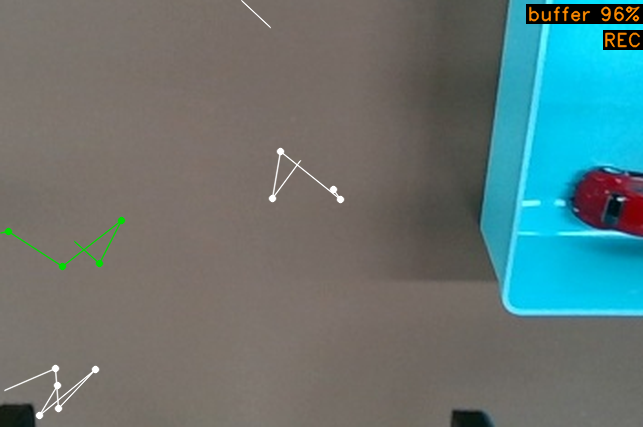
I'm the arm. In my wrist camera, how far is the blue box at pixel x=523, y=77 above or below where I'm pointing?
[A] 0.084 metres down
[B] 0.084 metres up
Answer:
[B]
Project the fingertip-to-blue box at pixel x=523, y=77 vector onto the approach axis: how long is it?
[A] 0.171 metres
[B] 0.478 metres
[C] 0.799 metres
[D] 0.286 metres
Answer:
[D]
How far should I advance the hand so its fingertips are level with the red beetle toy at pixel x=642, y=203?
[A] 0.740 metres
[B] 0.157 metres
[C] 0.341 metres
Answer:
[C]
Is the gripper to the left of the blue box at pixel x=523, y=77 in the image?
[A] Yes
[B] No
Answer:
[A]
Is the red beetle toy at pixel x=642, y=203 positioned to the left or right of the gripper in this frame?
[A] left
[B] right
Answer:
[B]
